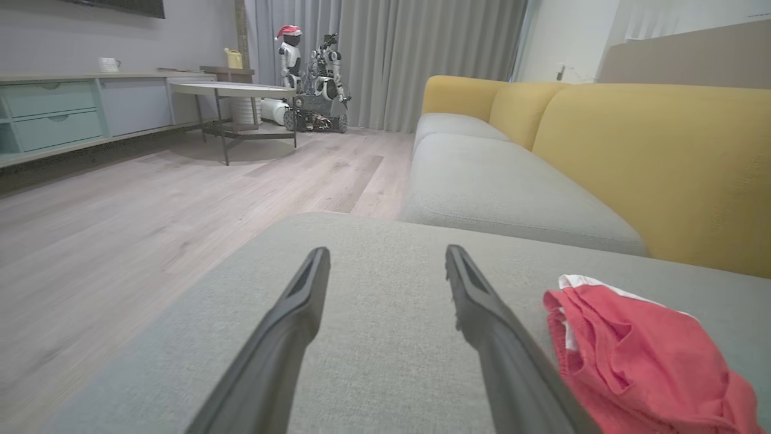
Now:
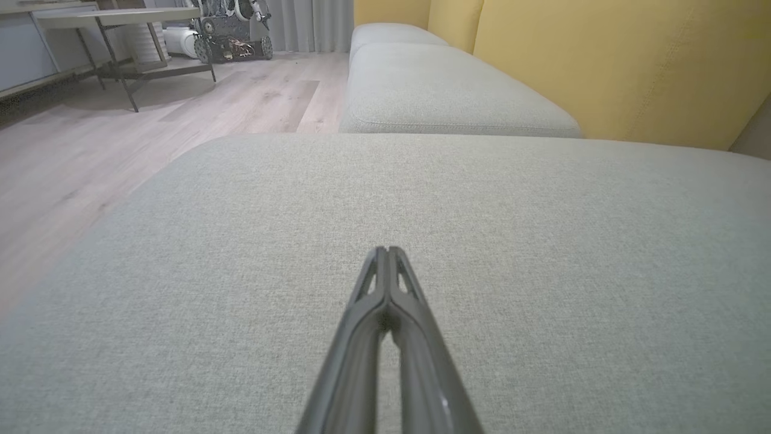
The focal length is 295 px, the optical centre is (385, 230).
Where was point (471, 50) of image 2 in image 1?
[530, 147]
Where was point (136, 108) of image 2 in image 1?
[227, 162]
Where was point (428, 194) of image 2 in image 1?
hidden
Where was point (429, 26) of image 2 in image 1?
[490, 120]
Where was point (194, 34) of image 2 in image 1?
[285, 106]
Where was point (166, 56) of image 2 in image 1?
[259, 121]
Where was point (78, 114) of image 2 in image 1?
[180, 160]
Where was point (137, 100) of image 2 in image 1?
[229, 156]
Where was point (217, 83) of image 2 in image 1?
[297, 149]
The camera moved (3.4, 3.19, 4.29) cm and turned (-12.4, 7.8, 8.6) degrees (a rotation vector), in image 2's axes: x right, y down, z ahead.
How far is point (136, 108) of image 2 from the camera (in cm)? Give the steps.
In image 1: (227, 162)
Lens distortion: too large to triangulate
Estimated depth ~ 155.2 cm
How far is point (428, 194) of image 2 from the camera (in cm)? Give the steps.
In image 1: hidden, so can't triangulate
Estimated depth ~ 30.4 cm
